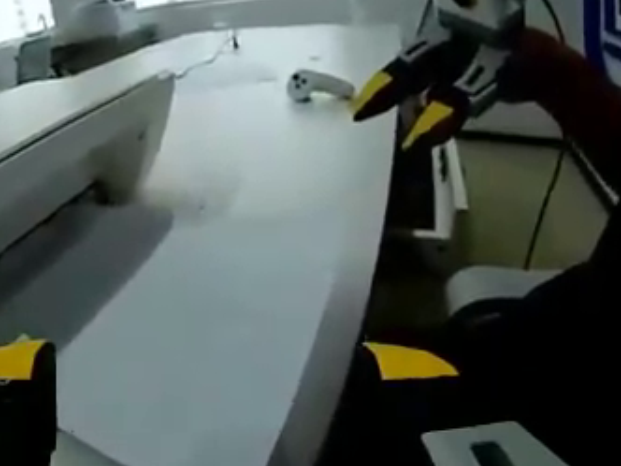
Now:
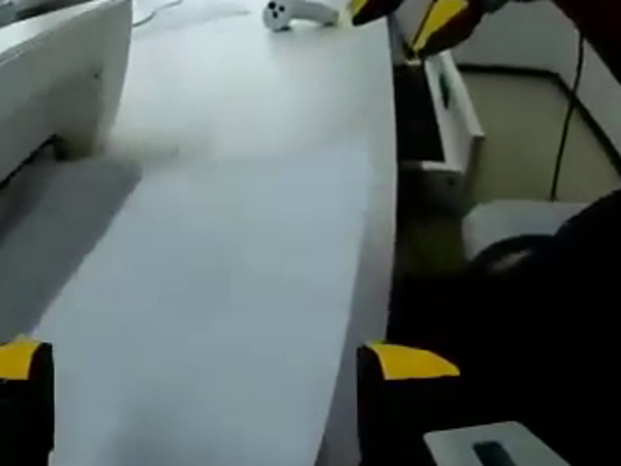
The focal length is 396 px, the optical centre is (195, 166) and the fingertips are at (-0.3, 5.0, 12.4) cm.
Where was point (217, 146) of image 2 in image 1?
[238, 205]
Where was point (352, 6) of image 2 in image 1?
[357, 101]
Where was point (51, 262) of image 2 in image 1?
[93, 288]
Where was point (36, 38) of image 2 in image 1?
[102, 105]
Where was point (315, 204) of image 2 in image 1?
[309, 259]
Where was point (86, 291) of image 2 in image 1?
[118, 316]
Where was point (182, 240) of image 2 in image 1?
[204, 278]
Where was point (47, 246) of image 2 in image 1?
[90, 274]
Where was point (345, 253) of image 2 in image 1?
[318, 305]
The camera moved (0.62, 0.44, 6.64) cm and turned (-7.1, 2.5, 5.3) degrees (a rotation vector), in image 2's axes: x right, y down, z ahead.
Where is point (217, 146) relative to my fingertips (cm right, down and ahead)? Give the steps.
Match in image 1: (238, 205)
Lens distortion: small
With the camera's turn undone = (238, 205) rotated by (7.1, -2.5, -5.3) degrees = (222, 153)
Disparity in y = 153 - 146 = 7 px, too small to triangulate
Estimated depth ≈ 35.8 cm
Right of the camera = (x - centre x) * depth / focal length = (217 - 195) * 35.8 / 396 = 2.0 cm
Down from the camera = (y - centre y) * depth / focal length = (146 - 166) * 35.8 / 396 = -1.8 cm
From the fingertips = (right, down, depth) - fingertips = (2.0, -1.8, 35.8) - (-0.3, 5.0, 12.4) = (2.3, -6.8, 23.4) cm
Between the fingers? no
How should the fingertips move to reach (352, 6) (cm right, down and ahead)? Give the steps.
Match in image 1: (357, 101)
Lens distortion: too large to triangulate
Estimated depth ≈ 24.0 cm
Right of the camera ≈ 10.7 cm
Down from the camera ≈ -10.9 cm
From the fingertips = (right, down, depth) - fingertips = (10.7, -10.9, 24.0) - (-0.3, 5.0, 12.4) = (11.0, -15.9, 11.6) cm
Between the fingers? no
